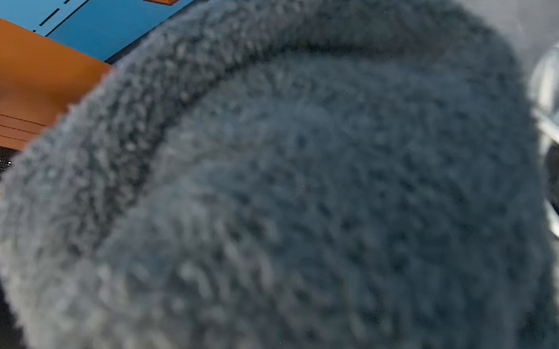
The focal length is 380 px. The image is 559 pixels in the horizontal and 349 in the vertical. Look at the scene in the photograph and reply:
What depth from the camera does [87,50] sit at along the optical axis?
39.9 centimetres

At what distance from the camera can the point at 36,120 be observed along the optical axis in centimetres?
52.9

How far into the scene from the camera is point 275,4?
0.188 feet

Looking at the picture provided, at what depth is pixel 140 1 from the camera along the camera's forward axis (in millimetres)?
340

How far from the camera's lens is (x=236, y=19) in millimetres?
57

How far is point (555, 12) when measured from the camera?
25.4 cm

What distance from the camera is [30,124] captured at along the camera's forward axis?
21.03 inches

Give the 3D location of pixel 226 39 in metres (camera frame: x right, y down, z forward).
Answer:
(-0.008, -0.019, 0.057)

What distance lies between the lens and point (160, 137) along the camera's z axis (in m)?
0.06

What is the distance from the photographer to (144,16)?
0.36 m
